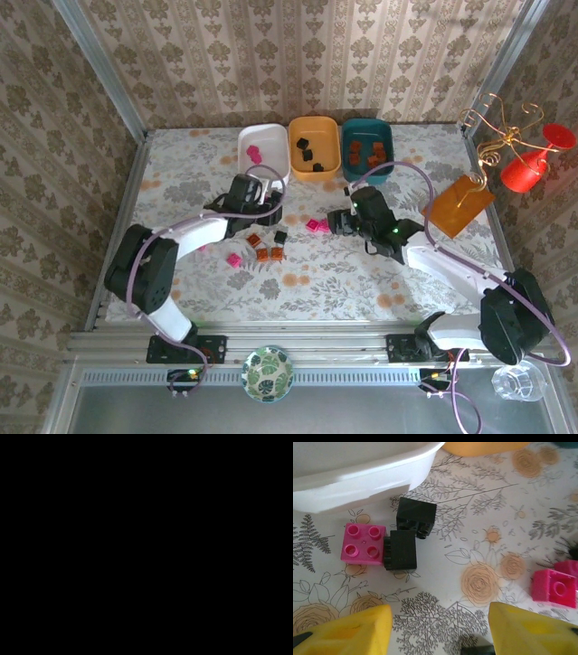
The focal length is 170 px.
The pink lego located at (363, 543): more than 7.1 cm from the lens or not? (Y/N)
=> Y.
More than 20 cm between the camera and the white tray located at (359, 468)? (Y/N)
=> N.
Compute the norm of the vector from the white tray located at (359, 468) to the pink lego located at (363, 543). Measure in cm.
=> 5.7
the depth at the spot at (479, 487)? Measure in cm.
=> 20.0
